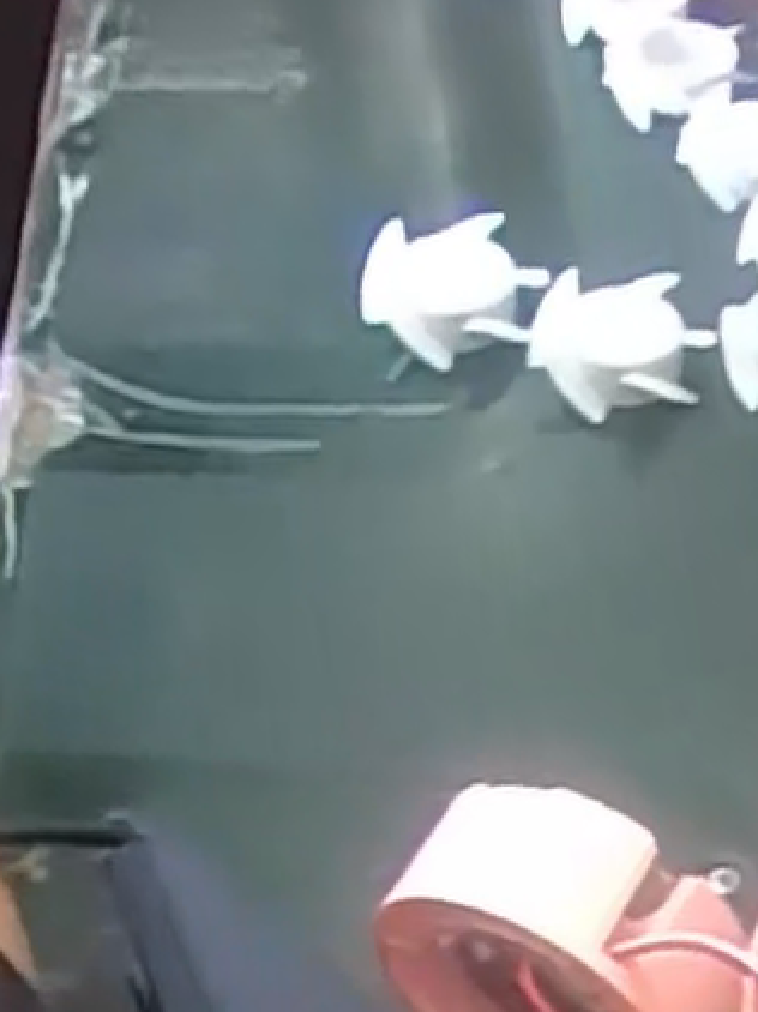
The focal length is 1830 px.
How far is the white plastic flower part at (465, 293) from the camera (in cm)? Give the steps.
Edge pixels: (360, 281), (549, 281)
Real size ≈ 4.3 cm
Size in the image = 549 − 360 = 189 px
Depth = focal length × real size / size in the image = 1830 × 4.3 / 189 = 41.6 cm
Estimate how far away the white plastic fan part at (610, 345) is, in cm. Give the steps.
Edge pixels: (526, 341), (716, 341)
Real size ≈ 4.3 cm
Size in the image = 716 − 526 = 190 px
Depth = focal length × real size / size in the image = 1830 × 4.3 / 190 = 41.4 cm
